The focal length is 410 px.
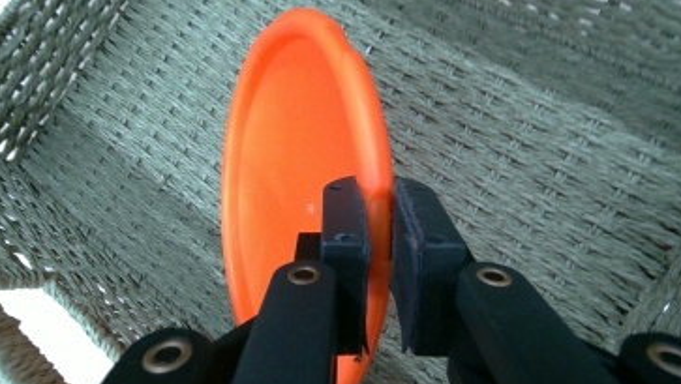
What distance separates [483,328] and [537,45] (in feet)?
0.689

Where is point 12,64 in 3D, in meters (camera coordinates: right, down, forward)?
(-0.214, -0.083, 0.257)

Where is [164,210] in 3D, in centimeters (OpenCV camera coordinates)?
(-11.5, 1.2, 26.5)

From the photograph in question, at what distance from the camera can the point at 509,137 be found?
0.720 feet

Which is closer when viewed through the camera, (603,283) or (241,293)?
(603,283)

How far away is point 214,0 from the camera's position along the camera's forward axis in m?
0.283

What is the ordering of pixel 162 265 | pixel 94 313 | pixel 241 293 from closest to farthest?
1. pixel 94 313
2. pixel 241 293
3. pixel 162 265

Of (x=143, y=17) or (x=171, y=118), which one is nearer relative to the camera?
(x=171, y=118)

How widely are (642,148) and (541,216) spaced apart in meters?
0.058

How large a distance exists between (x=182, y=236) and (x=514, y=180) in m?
0.199

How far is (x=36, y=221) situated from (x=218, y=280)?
0.115m

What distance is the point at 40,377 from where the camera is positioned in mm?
139

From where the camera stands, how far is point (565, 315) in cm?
19.8

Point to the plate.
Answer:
[287,152]

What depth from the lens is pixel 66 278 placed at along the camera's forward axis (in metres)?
0.206

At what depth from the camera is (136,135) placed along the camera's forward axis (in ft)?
0.919

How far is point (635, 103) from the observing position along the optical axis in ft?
0.673

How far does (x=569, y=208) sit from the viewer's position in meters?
0.206
